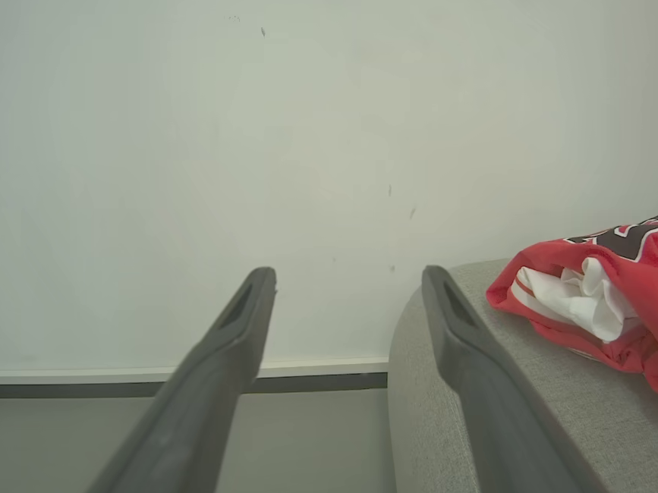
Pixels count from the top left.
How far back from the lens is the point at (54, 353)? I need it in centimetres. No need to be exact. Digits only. 68
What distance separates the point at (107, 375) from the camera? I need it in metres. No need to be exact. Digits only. 0.68
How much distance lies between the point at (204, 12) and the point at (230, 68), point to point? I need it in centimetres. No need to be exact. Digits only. 6
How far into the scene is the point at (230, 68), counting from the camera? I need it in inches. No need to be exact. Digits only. 19
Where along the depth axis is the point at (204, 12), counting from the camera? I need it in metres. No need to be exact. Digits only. 0.45
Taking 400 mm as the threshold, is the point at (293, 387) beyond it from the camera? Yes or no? yes
